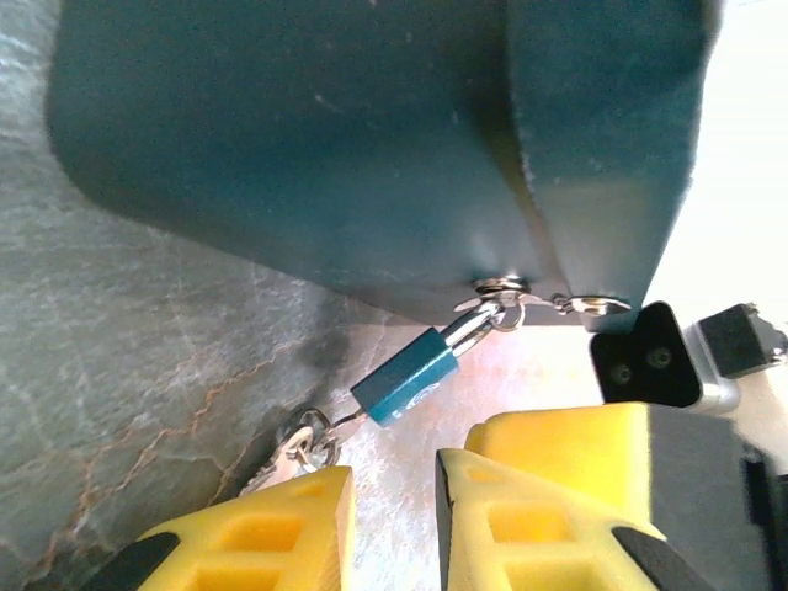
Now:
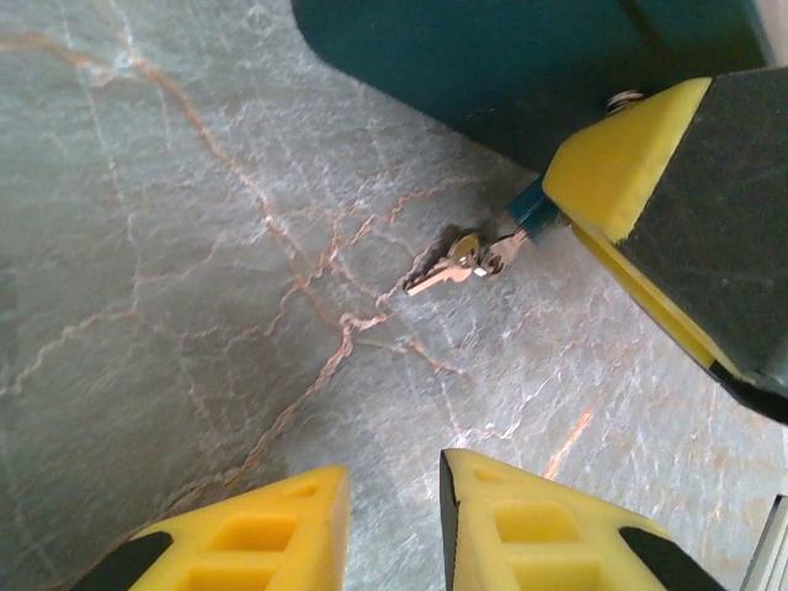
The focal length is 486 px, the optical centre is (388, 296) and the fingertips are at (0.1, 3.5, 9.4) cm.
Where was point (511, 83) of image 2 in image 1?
[378, 260]
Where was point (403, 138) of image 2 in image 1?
[222, 302]
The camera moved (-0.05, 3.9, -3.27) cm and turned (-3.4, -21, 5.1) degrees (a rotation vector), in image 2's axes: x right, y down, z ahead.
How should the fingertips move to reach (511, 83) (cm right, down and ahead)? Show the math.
Same point in image 1: (378, 260)
Lens distortion: small
Without the rotation = (378, 260) rotated by (3.4, 21, -5.1) degrees = (559, 220)
Disparity in y = 220 − 83 = 137 px
Pixels from centre = 220 − 296 = -76 px
Depth = (focal length × move down − pixels from centre × move ahead) ÷ disparity = (486 × 3.9 − (-76) × (-3.27)) ÷ 137 = (1895.4 − 248.52) ÷ 137 = 1646.88 ÷ 137 = 12.0 cm
Right of the camera = (x − centre x) × depth ÷ focal length = (511 − 388) × 12.0 ÷ 486 = 3.0 cm
Down from the camera = (y − centre y) × depth ÷ focal length = (83 − 296) × 12.0 ÷ 486 = -5.3 cm
From the fingertips = (right, down, depth) − fingertips = (3.0, -5.3, 12.0) − (0.1, 3.5, 9.4) = (2.9, -8.8, 2.6) cm
Between the fingers? no
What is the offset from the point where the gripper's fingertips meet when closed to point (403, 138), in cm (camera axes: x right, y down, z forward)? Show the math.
Same point in image 1: (222, 302)
Lens distortion: small
Without the rotation = (222, 302) rotated by (3.4, 21, -5.1) degrees = (406, 280)
Disparity in y = 280 − 138 = 142 px
Pixels from centre = 280 − 296 = -16 px
Depth = (focal length × move down − pixels from centre × move ahead) ÷ disparity = (486 × 3.9 − (-16) × (-3.27)) ÷ 142 = (1895.4 − 52.32) ÷ 142 = 1843.08 ÷ 142 = 13.0 cm
Right of the camera = (x − centre x) × depth ÷ focal length = (403 − 388) × 13.0 ÷ 486 = 0.4 cm
Down from the camera = (y − centre y) × depth ÷ focal length = (138 − 296) × 13.0 ÷ 486 = -4.2 cm
From the fingertips = (right, down, depth) − fingertips = (0.4, -4.2, 13.0) − (0.1, 3.5, 9.4) = (0.3, -7.7, 3.6) cm
Between the fingers? no
